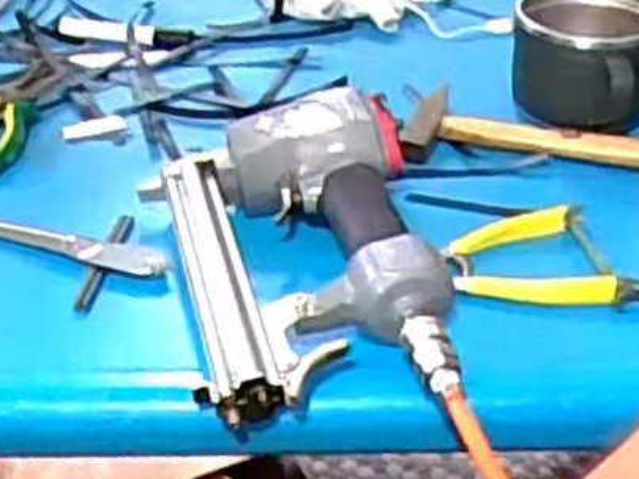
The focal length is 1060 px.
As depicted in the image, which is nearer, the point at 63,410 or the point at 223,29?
the point at 63,410

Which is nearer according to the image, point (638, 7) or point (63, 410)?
point (63, 410)

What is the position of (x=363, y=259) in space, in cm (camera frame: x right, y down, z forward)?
(2.4, 1.1, 57.4)

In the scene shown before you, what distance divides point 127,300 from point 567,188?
0.305 metres

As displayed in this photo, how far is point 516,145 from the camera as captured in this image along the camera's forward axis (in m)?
0.766

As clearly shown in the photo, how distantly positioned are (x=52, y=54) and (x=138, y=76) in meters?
0.088

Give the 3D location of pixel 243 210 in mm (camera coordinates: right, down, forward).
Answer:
(-49, -19, 687)

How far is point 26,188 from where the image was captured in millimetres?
734

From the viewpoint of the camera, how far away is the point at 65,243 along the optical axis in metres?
0.654

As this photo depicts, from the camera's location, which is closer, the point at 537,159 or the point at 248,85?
the point at 537,159

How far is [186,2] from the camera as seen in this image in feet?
3.359

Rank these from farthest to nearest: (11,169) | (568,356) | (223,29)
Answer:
1. (223,29)
2. (11,169)
3. (568,356)

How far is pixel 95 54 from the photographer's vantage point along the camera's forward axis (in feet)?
2.965

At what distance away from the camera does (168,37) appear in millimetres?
926

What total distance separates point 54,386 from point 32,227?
0.486 ft

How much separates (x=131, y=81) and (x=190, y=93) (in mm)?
55

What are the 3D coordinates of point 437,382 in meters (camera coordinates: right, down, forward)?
(0.057, 0.069, 0.518)

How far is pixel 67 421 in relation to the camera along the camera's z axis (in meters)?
0.548

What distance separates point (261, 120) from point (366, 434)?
0.732 ft

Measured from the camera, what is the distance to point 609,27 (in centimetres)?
82.4

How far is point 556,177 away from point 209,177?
0.787ft

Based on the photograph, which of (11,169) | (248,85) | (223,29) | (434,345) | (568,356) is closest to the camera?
(434,345)

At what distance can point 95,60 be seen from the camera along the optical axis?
897 millimetres
